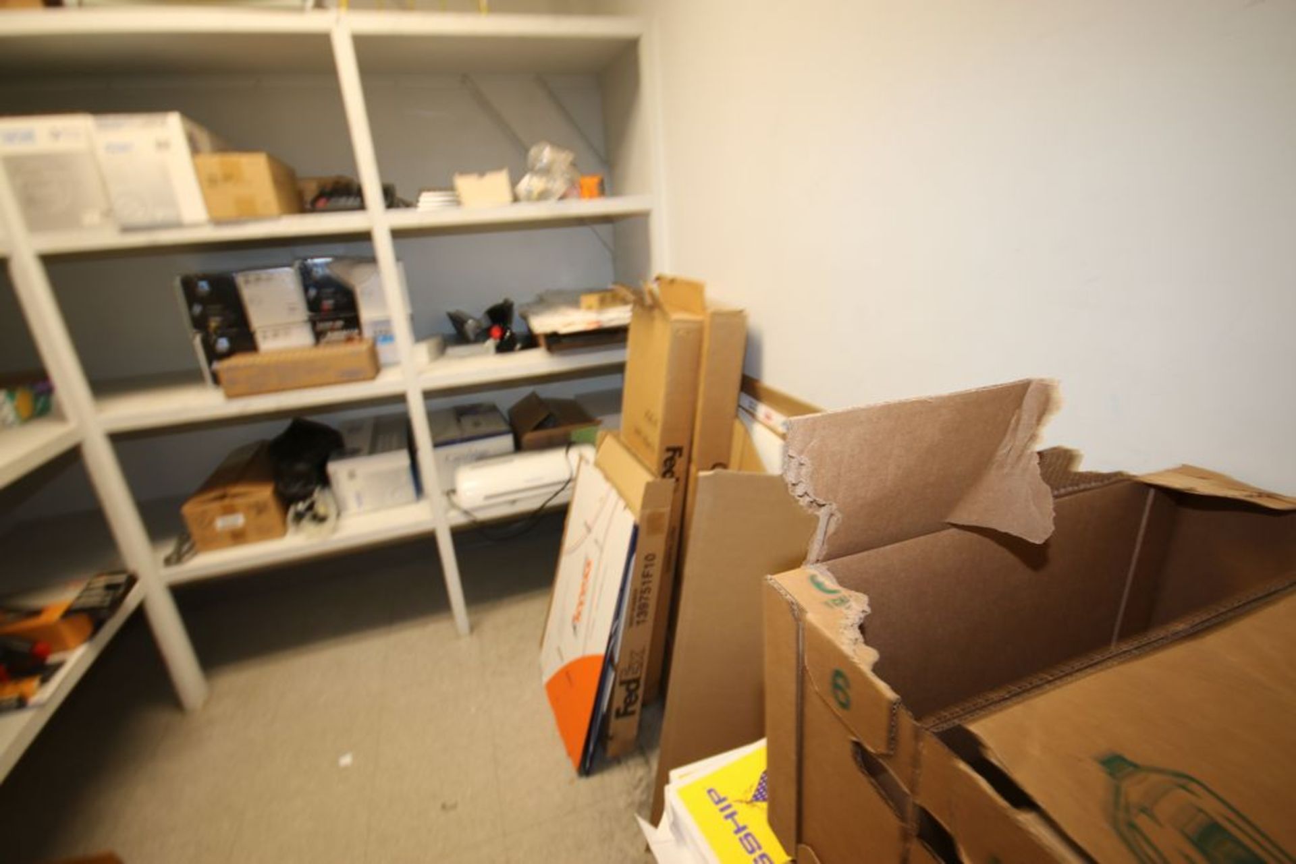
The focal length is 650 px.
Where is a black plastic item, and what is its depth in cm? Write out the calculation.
Location: (302, 457)
Opposite edges: (284, 502), (318, 423)
Apparent size = √((318 - 284)² + (502 - 423)²) = 86 px
Actual size ≈ 25.4 cm
Depth = focal length · actual size / apparent size = 650 · 25.4 / 86 = 192.0 cm
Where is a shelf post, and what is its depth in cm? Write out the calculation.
Location: (398, 306)
Opposite edges: (341, 16), (466, 632)
Apparent size = √((466 - 341)² + (632 - 16)²) = 629 px
Actual size ≈ 160.9 cm
Depth = focal length · actual size / apparent size = 650 · 160.9 / 629 = 166.3 cm
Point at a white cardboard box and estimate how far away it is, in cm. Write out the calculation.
Location: (153, 167)
Opposite edges: (122, 114), (185, 224)
Apparent size = √((185 - 122)² + (224 - 114)²) = 127 px
Actual size ≈ 28.7 cm
Depth = focal length · actual size / apparent size = 650 · 28.7 / 127 = 146.9 cm
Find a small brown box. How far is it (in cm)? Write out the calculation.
Location: (298, 368)
Opposite edges: (221, 377), (377, 358)
Apparent size = √((377 - 221)² + (377 - 358)²) = 157 px
Actual size ≈ 40.9 cm
Depth = focal length · actual size / apparent size = 650 · 40.9 / 157 = 169.3 cm
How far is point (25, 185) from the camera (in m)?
1.408
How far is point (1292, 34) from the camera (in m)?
0.726
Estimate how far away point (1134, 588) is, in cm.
90.4
